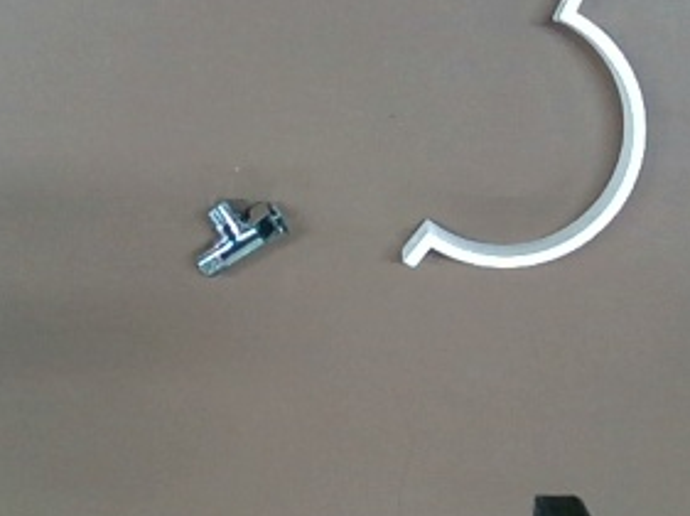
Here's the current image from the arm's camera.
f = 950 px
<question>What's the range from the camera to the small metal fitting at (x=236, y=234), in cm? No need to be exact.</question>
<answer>About 57cm.</answer>
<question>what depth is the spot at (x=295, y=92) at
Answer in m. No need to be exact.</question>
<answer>The camera is 0.57m from the spot at (x=295, y=92).</answer>
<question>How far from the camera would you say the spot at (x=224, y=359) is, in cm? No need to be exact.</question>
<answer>The camera is 61cm from the spot at (x=224, y=359).</answer>
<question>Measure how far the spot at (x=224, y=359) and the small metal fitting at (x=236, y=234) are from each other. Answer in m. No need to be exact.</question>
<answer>About 0.09m, straight-line.</answer>
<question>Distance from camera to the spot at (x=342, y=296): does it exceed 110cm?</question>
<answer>no</answer>
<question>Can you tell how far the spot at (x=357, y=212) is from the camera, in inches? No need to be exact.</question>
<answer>Maybe 23in.</answer>
